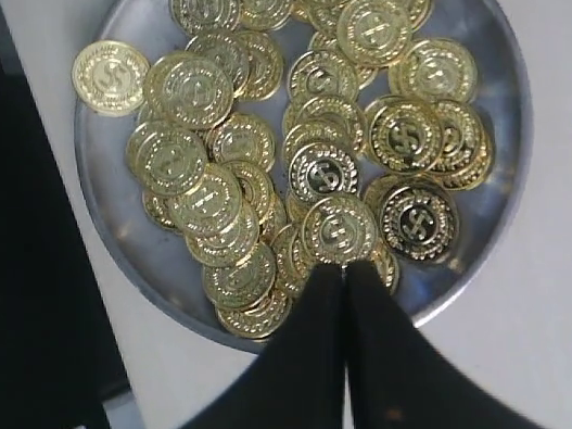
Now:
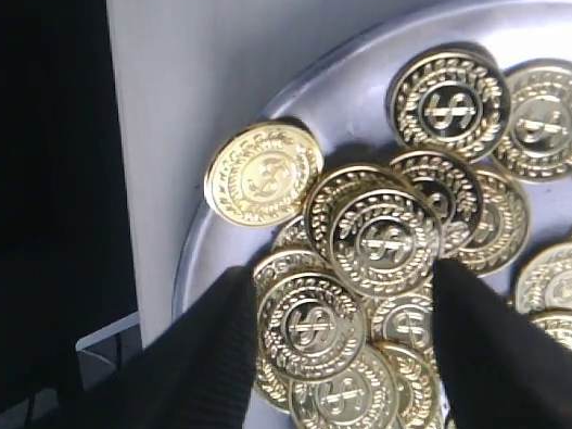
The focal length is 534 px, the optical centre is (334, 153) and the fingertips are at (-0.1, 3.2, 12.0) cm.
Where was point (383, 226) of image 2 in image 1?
[191, 83]
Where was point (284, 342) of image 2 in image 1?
[157, 177]
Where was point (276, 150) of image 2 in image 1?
[110, 58]
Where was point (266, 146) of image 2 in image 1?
[102, 56]
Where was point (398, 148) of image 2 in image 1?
[189, 38]
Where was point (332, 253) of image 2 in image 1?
[169, 111]
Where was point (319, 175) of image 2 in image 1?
[148, 69]
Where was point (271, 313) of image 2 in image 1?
[144, 164]
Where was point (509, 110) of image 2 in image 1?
out of view
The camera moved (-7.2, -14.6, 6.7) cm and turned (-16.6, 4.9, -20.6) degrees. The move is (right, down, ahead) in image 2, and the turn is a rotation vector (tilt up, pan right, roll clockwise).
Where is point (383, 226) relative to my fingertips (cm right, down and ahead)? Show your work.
Match in image 1: (191, 83)
Lens distortion: small
With the camera's turn undone = (191, 83) rotated by (16.6, -4.9, 20.6) degrees = (193, -149)
Disparity in y = -149 - 226 = -375 px
Pixels from centre = -149 - 153 = -302 px
Depth = (focal length · move down - pixels from centre · move ahead) / disparity = (534 · (-14.6) - (-302) · 6.7) / (-375) = (-7796.4 - (-2023.4)) / (-375) = -5773 / (-375) = 15.4 cm
Right of the camera = (x - centre x) · depth / focal length = (383 - 334) · 15.4 / 534 = 1.4 cm
Down from the camera = (y - centre y) · depth / focal length = (226 - 153) · 15.4 / 534 = 2.1 cm
Offset = (right, down, depth) - fingertips = (1.4, 2.1, 15.4) - (-0.1, 3.2, 12.0) = (1.5, -1.1, 3.4) cm
Between the fingers? no
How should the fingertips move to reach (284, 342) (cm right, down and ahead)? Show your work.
Match in image 1: (157, 177)
Lens distortion: small
With the camera's turn undone = (157, 177) rotated by (16.6, -4.9, 20.6) degrees = (128, -58)
Disparity in y = -58 - 342 = -400 px
Pixels from centre = -58 - 153 = -211 px
Depth = (focal length · move down - pixels from centre · move ahead) / disparity = (534 · (-14.6) - (-211) · 6.7) / (-400) = (-7796.4 - (-1413.7)) / (-400) = -6382.7 / (-400) = 16.0 cm
Right of the camera = (x - centre x) · depth / focal length = (284 - 334) · 16.0 / 534 = -1.5 cm
Down from the camera = (y - centre y) · depth / focal length = (342 - 153) · 16.0 / 534 = 5.7 cm
Offset = (right, down, depth) - fingertips = (-1.5, 5.7, 16.0) - (-0.1, 3.2, 12.0) = (-1.4, 2.5, 4.0) cm
Between the fingers? no
